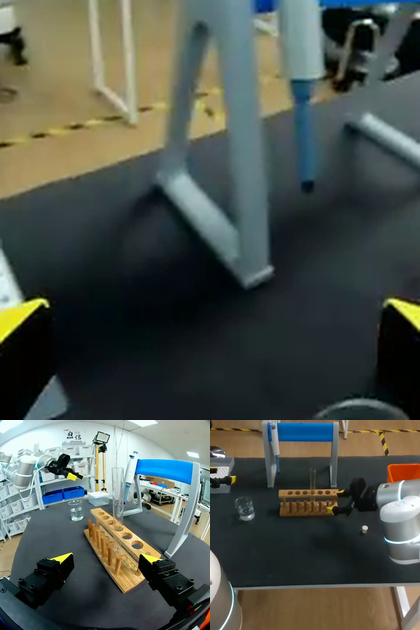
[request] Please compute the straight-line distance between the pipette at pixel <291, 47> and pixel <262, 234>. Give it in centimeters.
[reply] About 14.2 cm
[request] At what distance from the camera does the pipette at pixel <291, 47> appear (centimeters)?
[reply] About 27.9 cm
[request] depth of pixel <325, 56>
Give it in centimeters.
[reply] About 158.5 cm
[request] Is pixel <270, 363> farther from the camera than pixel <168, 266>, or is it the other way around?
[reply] Pixel <168, 266>
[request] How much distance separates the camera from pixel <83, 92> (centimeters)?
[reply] About 236.7 cm
